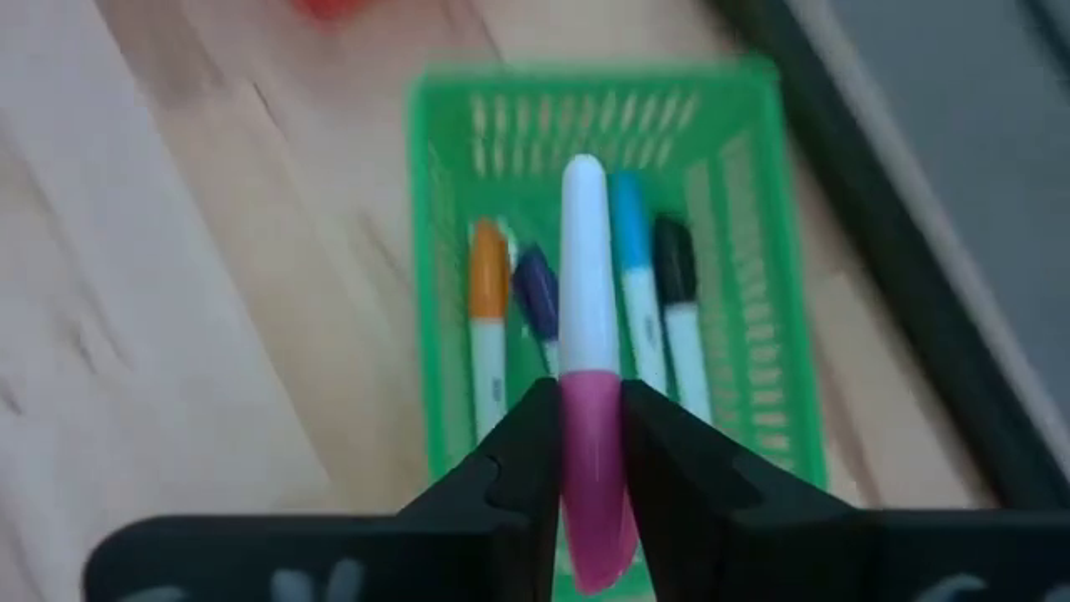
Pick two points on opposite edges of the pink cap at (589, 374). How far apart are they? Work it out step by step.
Real span ≈ 1.1 cm
Edge pixels: (559, 377), (617, 372)
Apparent span = √((617 − 559)² + (377 − 372)²) = 58 px
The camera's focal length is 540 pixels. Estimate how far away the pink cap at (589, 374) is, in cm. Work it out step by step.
Distance = focal length × real span ÷ apparent span = 540 × 1.1 ÷ 58 = 10.2 cm
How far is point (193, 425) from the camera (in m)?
0.190
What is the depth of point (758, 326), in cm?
17.8
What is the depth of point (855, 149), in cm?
21.4
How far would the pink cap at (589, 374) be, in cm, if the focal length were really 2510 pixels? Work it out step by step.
Distance = focal length × real span ÷ apparent span = 2510 × 1.1 ÷ 58 = 47.6 cm
